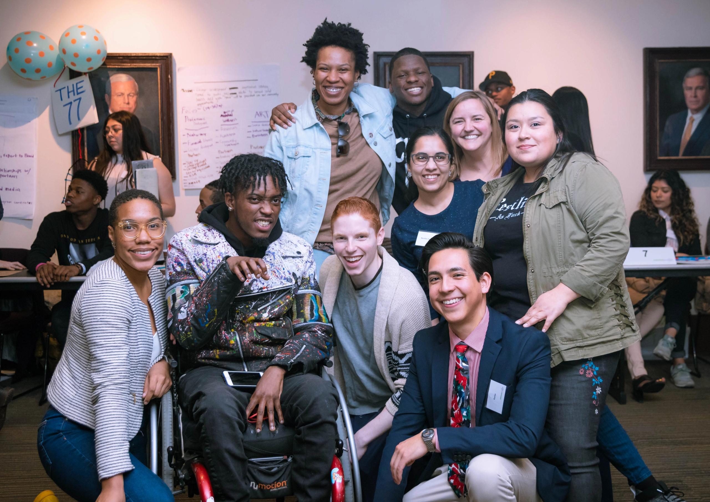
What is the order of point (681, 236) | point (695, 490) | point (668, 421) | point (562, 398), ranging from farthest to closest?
1. point (681, 236)
2. point (668, 421)
3. point (695, 490)
4. point (562, 398)

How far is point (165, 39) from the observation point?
4.95 m

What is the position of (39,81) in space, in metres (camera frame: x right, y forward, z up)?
(-2.74, 4.95, 1.47)

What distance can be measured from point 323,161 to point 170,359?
4.18 ft

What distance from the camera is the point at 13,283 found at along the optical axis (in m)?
3.70

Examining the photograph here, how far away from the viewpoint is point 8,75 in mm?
4945

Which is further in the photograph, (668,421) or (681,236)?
(681,236)

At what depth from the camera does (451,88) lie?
3.36 m

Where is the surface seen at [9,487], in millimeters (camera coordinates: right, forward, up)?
(-1666, 2744, -1137)

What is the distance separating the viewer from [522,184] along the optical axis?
6.87ft

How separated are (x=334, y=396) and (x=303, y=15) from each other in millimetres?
4099

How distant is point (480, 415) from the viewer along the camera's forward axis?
176 centimetres

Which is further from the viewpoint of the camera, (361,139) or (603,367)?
(361,139)

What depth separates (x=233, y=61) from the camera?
196 inches

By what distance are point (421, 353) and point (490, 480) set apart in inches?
17.5

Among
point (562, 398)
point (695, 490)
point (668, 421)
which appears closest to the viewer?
point (562, 398)

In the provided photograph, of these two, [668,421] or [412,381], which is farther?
[668,421]

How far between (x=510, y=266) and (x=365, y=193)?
1.05 m

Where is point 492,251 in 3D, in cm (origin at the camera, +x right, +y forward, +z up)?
(50, 208, 0)

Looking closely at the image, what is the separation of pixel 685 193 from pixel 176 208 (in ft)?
14.5

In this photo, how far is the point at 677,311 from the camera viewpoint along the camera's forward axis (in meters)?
4.51

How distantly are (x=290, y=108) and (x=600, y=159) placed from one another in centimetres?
285

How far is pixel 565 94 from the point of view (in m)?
5.15
